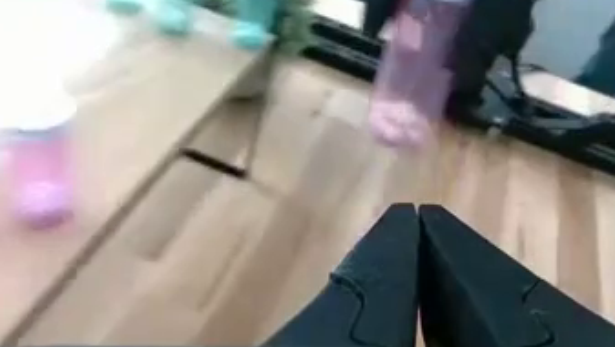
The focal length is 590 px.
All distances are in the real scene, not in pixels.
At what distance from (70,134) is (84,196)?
4.5cm

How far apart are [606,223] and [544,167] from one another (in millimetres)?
88

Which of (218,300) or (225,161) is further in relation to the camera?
(225,161)

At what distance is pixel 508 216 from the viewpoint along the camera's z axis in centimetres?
56.3

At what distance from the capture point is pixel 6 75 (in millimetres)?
349

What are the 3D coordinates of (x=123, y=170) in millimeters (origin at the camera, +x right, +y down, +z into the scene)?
(-92, -2, 312)

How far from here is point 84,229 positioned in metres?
0.282

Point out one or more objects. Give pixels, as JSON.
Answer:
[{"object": "pink medicine bottle", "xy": [409, 53]}]

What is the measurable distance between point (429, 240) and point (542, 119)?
0.629m

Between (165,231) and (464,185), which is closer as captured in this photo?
(165,231)

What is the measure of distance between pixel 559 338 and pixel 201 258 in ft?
1.380

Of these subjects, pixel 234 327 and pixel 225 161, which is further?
pixel 225 161

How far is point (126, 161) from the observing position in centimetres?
31.6

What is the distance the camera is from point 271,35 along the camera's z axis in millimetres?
432

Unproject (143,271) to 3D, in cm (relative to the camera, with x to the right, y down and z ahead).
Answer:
(-11.7, 6.9, 44.7)

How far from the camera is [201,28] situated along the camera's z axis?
425 mm

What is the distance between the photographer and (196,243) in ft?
1.550

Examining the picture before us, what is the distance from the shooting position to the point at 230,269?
1.515 feet
